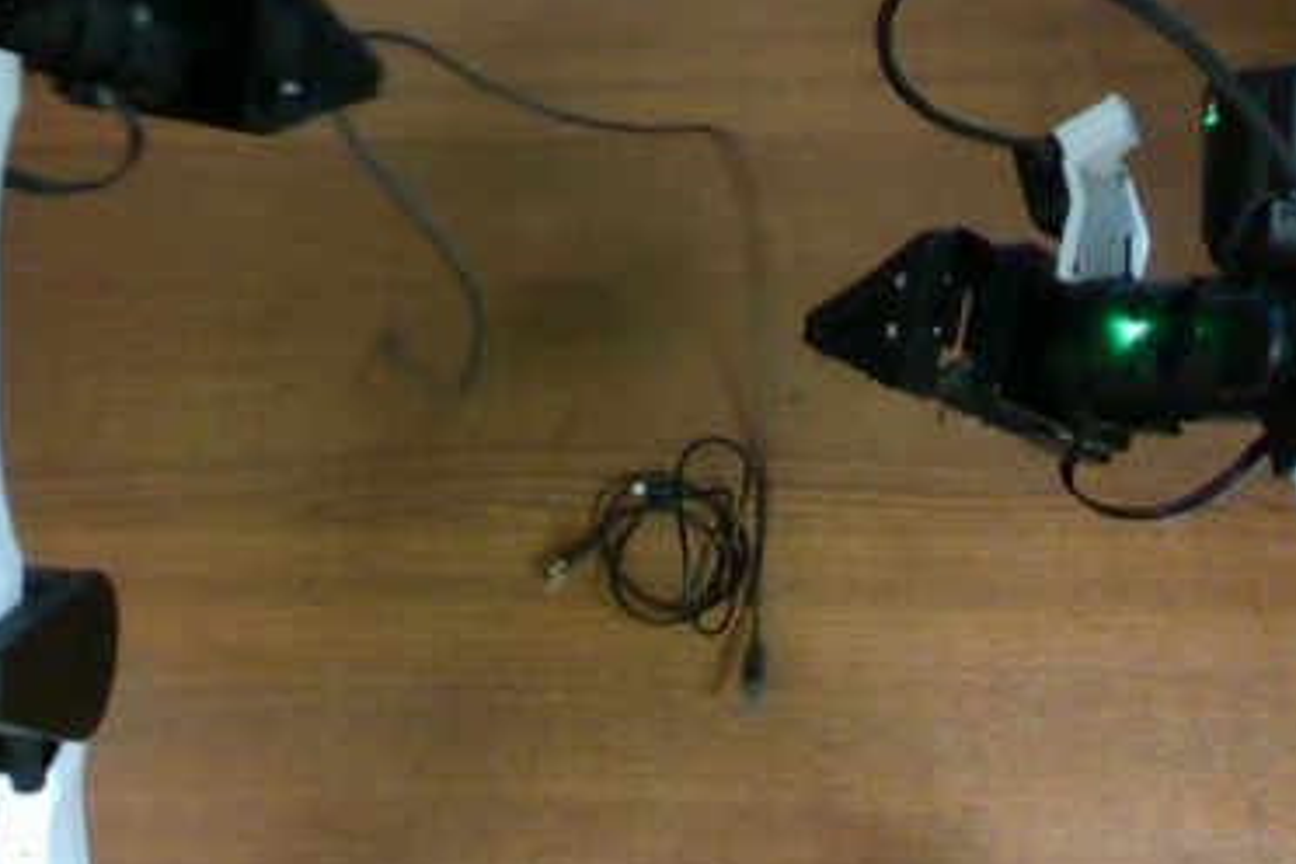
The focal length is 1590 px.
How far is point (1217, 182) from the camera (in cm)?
58.2
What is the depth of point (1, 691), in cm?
48.3
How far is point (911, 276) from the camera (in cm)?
65.4
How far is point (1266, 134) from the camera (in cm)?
56.5
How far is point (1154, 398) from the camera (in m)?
0.606
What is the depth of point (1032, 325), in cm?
62.8
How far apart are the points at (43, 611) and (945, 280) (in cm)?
36.1
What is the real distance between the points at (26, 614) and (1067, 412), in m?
0.409
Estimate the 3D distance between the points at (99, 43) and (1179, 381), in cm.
41.2
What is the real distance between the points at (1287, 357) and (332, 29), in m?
0.370
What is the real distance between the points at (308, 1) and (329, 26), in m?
0.054
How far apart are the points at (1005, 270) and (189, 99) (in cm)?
32.3
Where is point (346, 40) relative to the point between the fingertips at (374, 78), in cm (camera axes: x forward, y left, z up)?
-2.4, 1.0, 1.0
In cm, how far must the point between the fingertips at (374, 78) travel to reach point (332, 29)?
3.8
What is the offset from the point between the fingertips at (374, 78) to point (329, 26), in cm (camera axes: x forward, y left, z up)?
-3.6, 1.6, 1.2
